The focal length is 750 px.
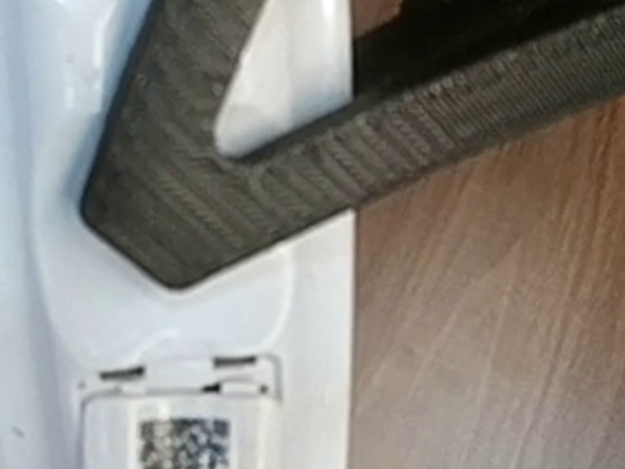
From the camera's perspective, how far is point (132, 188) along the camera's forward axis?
0.241 ft

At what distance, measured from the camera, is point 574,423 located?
0.767 feet

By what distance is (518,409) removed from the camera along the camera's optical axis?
229mm

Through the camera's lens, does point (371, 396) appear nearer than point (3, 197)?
No

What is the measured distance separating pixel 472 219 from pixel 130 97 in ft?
0.59

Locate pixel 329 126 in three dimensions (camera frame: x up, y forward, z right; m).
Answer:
(0.011, 0.077, 0.002)

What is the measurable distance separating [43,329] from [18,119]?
0.95 inches

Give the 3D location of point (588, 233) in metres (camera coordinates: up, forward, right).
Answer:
(0.002, 0.250, 0.095)

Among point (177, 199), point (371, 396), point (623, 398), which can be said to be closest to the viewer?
point (177, 199)

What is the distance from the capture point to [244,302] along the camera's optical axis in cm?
8.7

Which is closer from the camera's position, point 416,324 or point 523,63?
point 523,63

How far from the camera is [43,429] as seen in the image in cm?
8.5

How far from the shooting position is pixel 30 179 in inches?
3.03

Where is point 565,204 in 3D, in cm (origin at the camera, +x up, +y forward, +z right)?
(1.1, 24.9, 8.7)

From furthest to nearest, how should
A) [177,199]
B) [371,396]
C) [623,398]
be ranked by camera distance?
[623,398], [371,396], [177,199]

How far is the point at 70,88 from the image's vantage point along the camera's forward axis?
7.5 cm

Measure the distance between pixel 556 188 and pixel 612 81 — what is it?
17.9 centimetres

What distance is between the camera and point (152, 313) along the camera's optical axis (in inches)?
3.30

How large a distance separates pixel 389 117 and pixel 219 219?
0.067 ft

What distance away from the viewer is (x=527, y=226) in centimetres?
24.3
